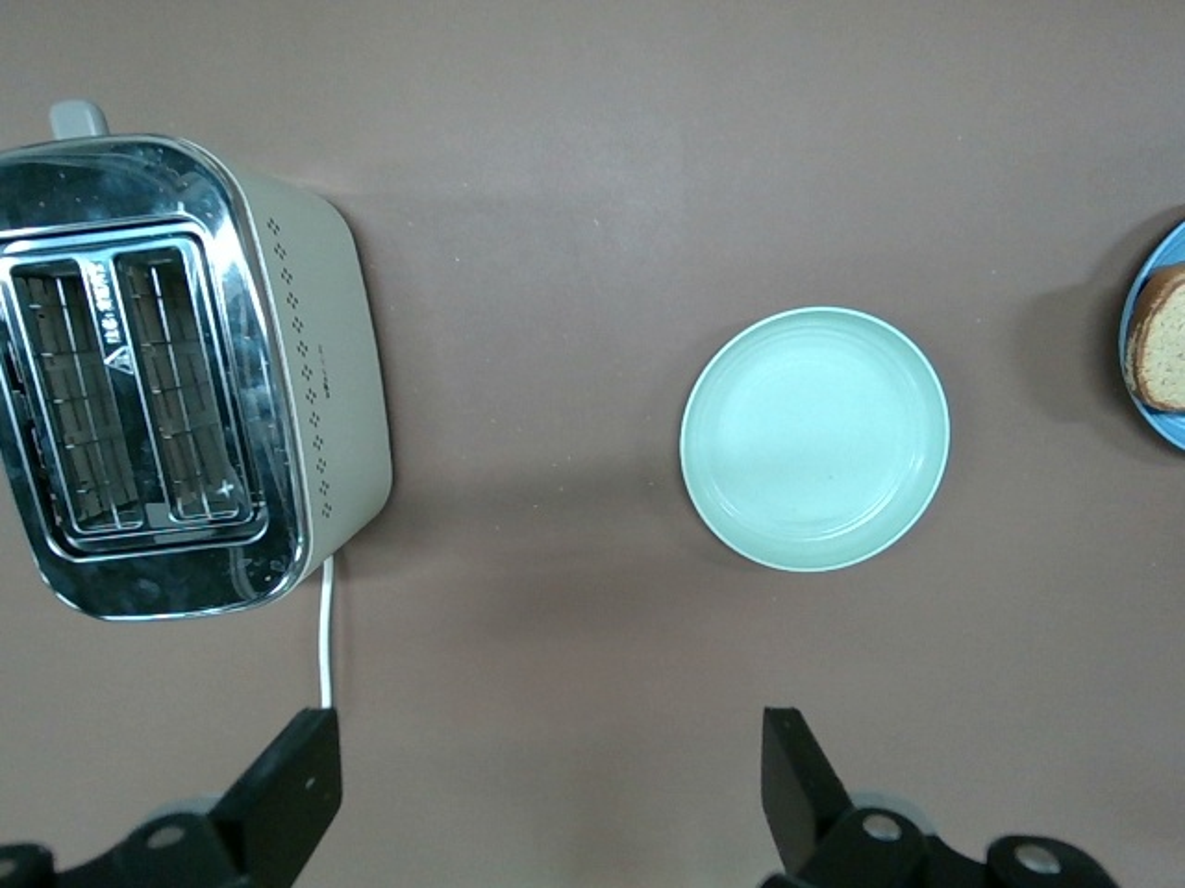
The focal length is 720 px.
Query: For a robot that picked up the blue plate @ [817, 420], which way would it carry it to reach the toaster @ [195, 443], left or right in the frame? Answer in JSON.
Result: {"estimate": "left"}
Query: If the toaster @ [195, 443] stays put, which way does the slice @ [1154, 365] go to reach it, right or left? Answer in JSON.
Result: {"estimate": "left"}
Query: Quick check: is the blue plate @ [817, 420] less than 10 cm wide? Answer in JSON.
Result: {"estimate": false}
